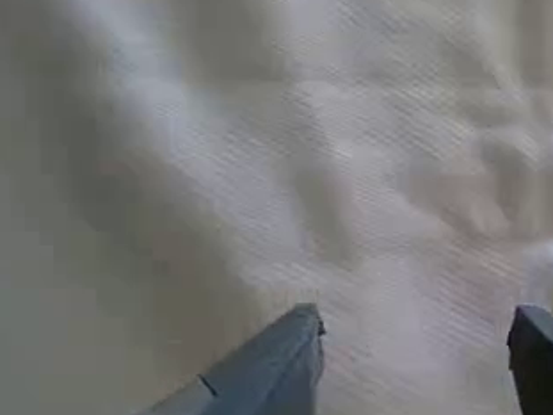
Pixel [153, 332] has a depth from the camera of 15.7 cm.
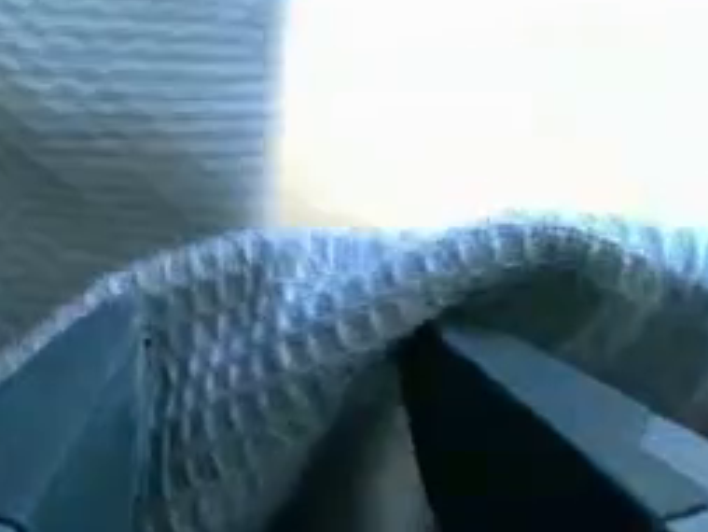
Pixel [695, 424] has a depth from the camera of 9.8 cm.
